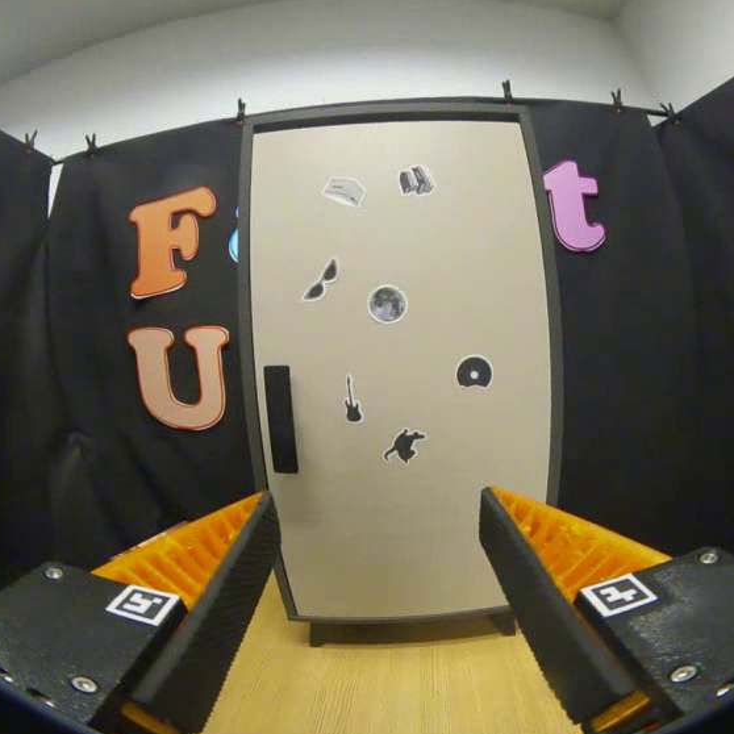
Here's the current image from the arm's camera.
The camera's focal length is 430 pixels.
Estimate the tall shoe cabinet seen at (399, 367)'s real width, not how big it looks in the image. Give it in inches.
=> 14.4
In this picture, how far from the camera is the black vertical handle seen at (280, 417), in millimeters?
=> 477
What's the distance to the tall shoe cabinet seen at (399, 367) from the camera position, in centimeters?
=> 49.3
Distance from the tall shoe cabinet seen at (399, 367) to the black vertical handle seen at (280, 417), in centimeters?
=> 15.3
